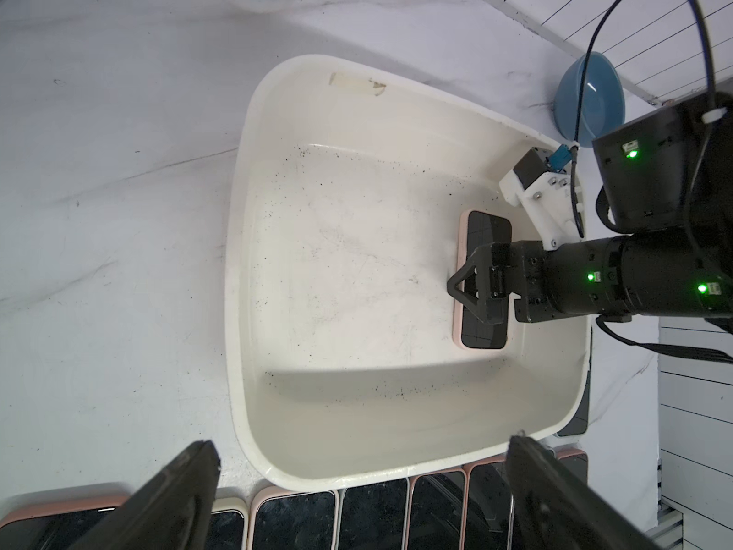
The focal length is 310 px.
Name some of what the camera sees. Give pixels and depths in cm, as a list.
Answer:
- storage box (238, 286): 17.8 cm

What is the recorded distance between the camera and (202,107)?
23.8cm

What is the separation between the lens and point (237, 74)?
9.88 inches

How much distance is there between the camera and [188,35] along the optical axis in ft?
0.769

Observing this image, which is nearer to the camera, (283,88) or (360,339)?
(283,88)

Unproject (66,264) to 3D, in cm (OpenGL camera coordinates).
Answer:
(-20.3, 0.7, -19.7)

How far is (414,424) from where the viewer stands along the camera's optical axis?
291 mm

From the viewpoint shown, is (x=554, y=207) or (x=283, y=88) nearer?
(x=283, y=88)

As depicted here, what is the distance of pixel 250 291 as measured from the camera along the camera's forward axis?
250 millimetres

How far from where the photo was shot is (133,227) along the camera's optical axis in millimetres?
215

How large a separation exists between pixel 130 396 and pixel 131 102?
0.657 ft

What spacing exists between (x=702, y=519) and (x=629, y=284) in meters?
0.680

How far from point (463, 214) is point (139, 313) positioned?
12.82 inches

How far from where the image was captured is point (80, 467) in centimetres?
19.8

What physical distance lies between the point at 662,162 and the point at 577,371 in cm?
23.3

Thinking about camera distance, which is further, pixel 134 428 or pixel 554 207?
pixel 554 207

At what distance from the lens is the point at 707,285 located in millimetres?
173

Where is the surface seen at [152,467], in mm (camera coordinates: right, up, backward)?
(-158, -133, -218)
